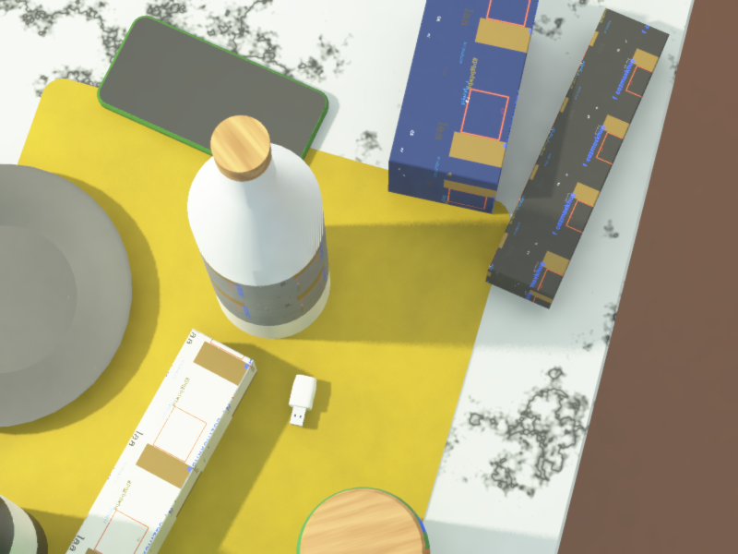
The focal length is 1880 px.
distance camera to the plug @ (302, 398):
1.21 meters.
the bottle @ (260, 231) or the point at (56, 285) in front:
The bottle @ (260, 231).
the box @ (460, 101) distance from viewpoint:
1.19 meters.
